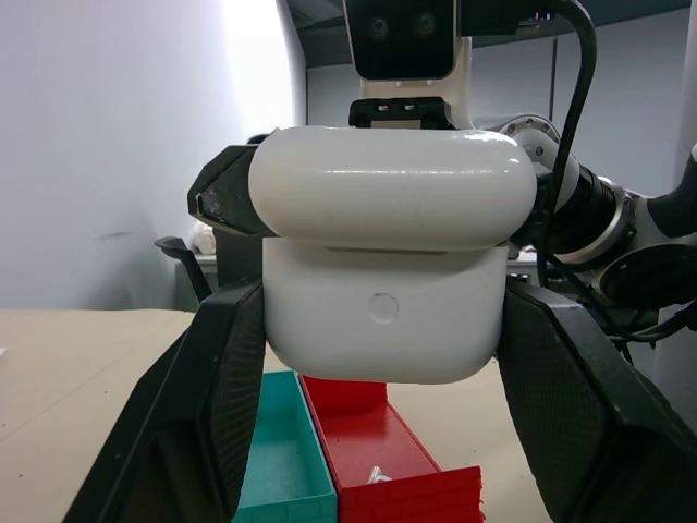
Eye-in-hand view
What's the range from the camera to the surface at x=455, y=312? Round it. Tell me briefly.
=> It's roughly 8 cm from the lens.
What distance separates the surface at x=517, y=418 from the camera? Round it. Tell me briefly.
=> I'd say 8 cm.
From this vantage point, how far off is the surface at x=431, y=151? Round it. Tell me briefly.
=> 7 cm or so.
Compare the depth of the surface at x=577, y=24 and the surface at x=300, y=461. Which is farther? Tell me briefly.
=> Looks like the surface at x=300, y=461.
